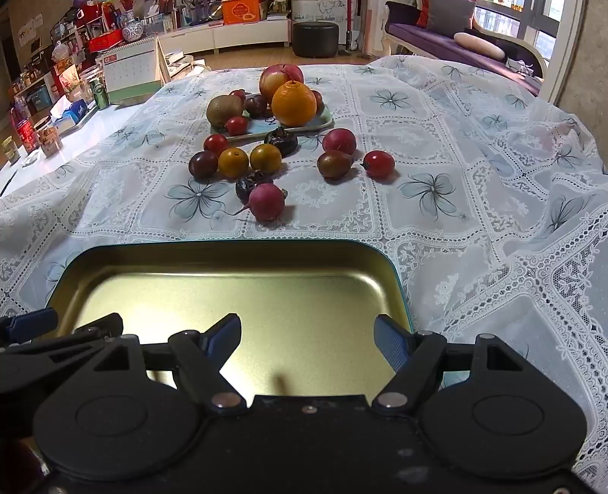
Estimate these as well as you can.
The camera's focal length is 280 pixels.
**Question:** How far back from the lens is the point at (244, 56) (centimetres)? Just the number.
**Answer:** 209.9

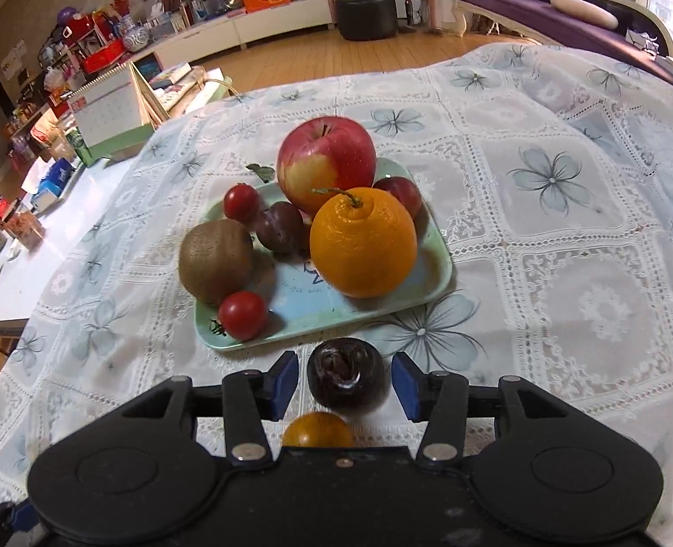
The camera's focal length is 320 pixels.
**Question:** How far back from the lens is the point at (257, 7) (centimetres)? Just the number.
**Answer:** 180.5

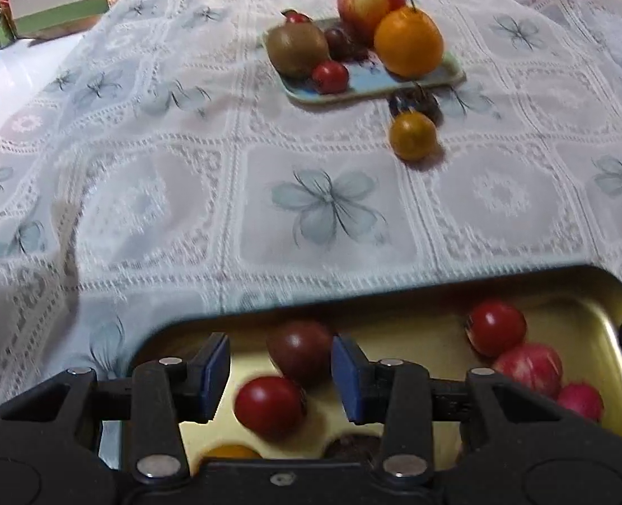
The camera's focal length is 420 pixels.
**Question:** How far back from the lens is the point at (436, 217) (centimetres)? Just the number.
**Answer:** 28.2

